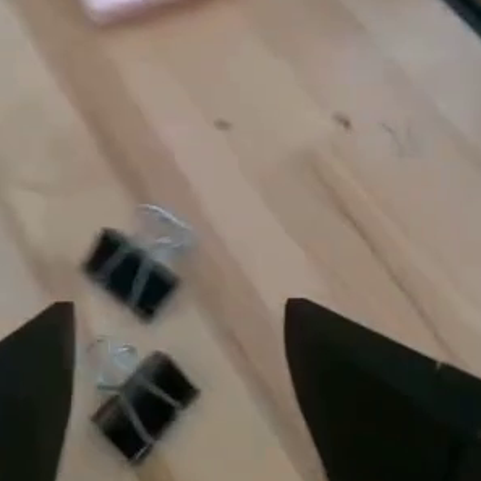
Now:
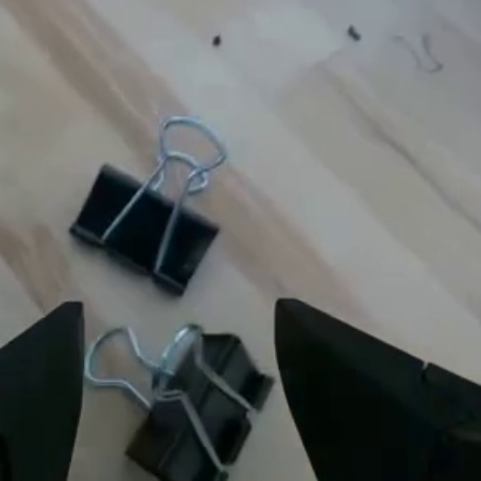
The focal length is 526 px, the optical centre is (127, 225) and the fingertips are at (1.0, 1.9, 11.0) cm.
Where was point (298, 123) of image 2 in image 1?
[274, 198]
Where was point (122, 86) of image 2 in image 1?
[140, 159]
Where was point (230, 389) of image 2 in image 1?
[163, 393]
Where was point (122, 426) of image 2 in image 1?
[91, 402]
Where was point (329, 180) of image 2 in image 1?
[287, 247]
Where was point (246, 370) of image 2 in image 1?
[179, 381]
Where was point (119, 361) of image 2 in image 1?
[99, 362]
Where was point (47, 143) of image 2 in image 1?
[78, 201]
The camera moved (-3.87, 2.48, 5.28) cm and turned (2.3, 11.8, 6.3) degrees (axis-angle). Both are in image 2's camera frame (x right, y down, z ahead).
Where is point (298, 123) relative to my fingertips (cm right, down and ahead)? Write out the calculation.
In image 1: (274, 198)
Lens distortion: small
Corrected for the turn = (274, 198) rotated by (-2.3, -11.8, -6.3) degrees = (160, 210)
Parallax in x = 160 - 298 = -138 px
Pixels from centre = 160 - 127 = 33 px
Depth = (focal length * move right - pixels from centre * move ahead) / parallax = (526 * (-3.87) - 33 * 5.28) / (-138) = (-2035.62 - 174.24) / (-138) = -2209.86 / (-138) = 16.0 cm
Right of the camera = (x - centre x) * depth / focal length = (298 - 127) * 16.0 / 526 = 5.2 cm
Down from the camera = (y - centre y) * depth / focal length = (123 - 225) * 16.0 / 526 = -3.1 cm
Offset = (right, down, depth) - fingertips = (5.2, -3.1, 16.0) - (1.0, 1.9, 11.0) = (4.2, -5.0, 5.0) cm
Would closing now pinch that exact spot? no
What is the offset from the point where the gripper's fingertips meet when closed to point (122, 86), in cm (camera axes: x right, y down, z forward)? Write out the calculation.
In image 1: (140, 159)
Lens distortion: small
Corrected for the turn = (140, 159) rotated by (-2.3, -11.8, -6.3) degrees = (25, 184)
Parallax in y = 184 - 86 = 98 px
Pixels from centre = 184 - 225 = -41 px
Depth = (focal length * move down - pixels from centre * move ahead) / parallax = (526 * 2.48 - (-41) * 5.28) / 98 = (1304.48 - (-216.48)) / 98 = 1520.96 / 98 = 15.5 cm
Right of the camera = (x - centre x) * depth / focal length = (122 - 127) * 15.5 / 526 = -0.1 cm
Down from the camera = (y - centre y) * depth / focal length = (86 - 225) * 15.5 / 526 = -4.1 cm
Offset = (right, down, depth) - fingertips = (-0.1, -4.1, 15.5) - (1.0, 1.9, 11.0) = (-1.1, -6.0, 4.5) cm
Would closing now pinch that exact spot? no
